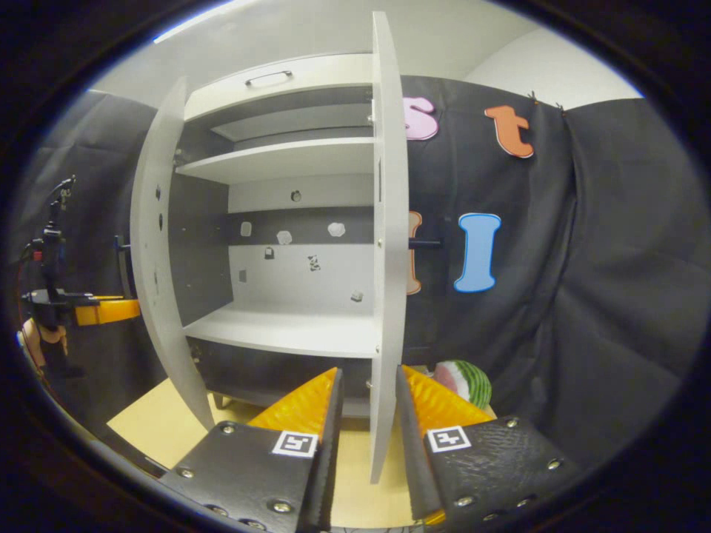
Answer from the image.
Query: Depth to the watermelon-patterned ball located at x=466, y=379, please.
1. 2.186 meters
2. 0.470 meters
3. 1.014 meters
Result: 2. 0.470 meters
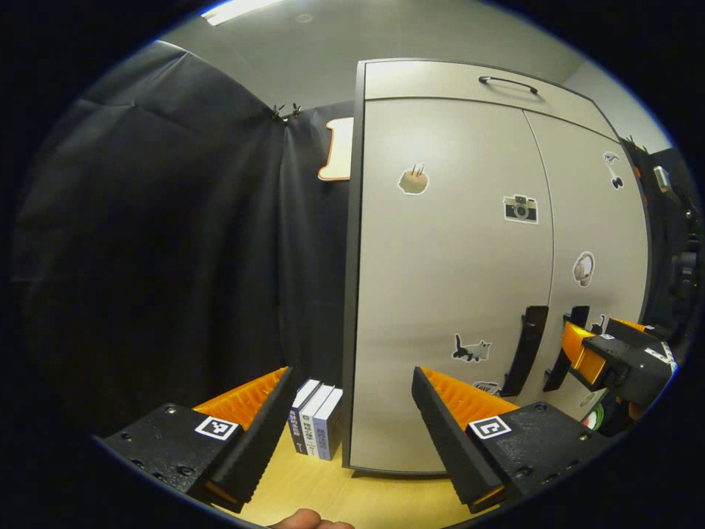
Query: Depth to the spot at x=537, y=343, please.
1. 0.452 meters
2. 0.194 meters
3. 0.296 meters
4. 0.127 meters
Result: 2. 0.194 meters
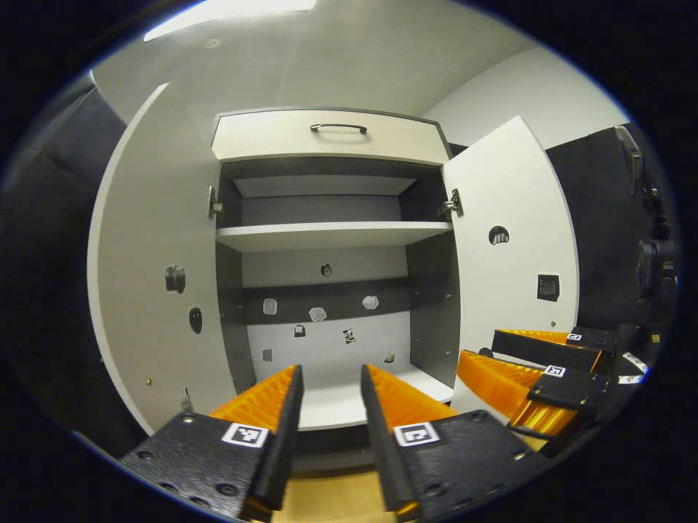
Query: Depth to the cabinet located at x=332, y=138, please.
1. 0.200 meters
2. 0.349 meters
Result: 1. 0.200 meters
